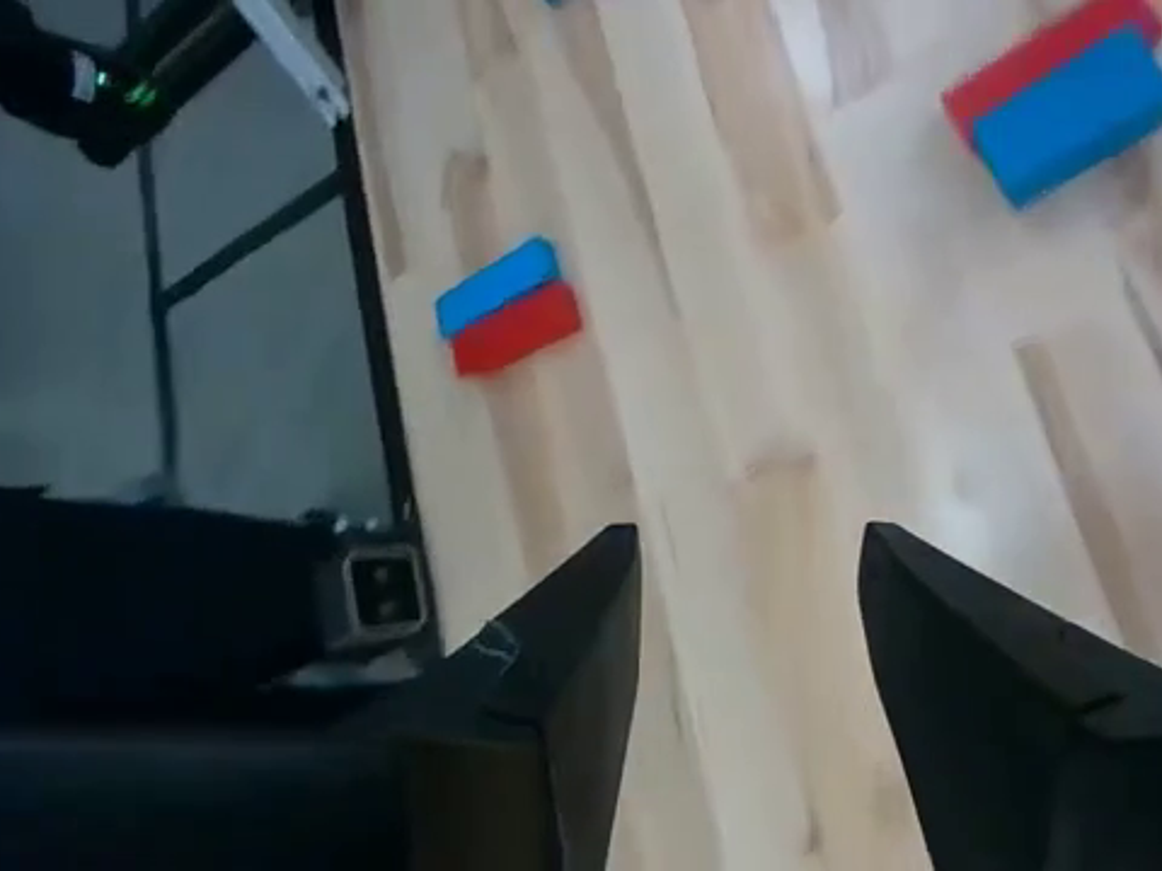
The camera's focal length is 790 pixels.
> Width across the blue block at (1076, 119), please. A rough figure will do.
approx. 4 cm
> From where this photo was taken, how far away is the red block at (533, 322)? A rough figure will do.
approx. 40 cm
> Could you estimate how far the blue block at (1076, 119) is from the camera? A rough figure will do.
approx. 27 cm
